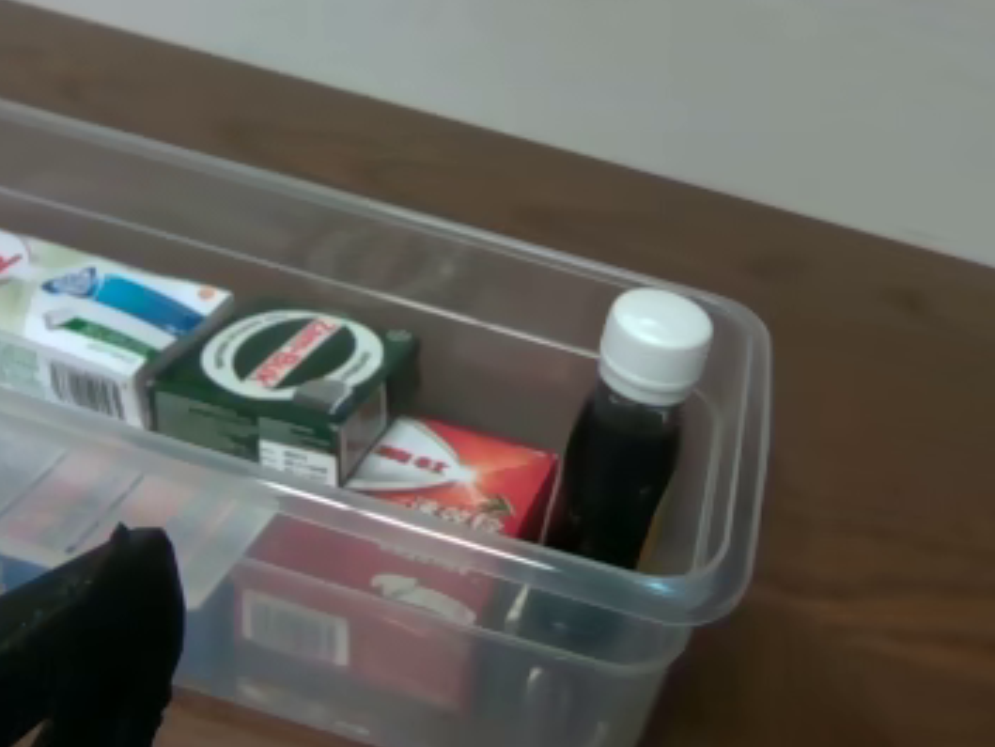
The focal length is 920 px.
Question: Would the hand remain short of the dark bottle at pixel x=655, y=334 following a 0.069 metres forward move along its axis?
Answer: yep

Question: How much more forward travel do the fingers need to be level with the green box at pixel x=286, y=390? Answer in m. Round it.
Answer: 0.16

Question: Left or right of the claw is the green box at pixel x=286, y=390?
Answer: left

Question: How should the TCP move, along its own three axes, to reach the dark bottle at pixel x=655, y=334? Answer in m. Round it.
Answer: right by 0.01, down by 0.05, forward by 0.15

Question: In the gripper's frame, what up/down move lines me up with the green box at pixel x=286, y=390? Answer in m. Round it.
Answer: down by 0.08

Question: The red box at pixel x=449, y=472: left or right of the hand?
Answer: left

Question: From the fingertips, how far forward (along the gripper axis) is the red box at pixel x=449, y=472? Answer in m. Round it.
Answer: 0.17

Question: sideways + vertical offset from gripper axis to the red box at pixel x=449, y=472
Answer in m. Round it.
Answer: left by 0.06, down by 0.11

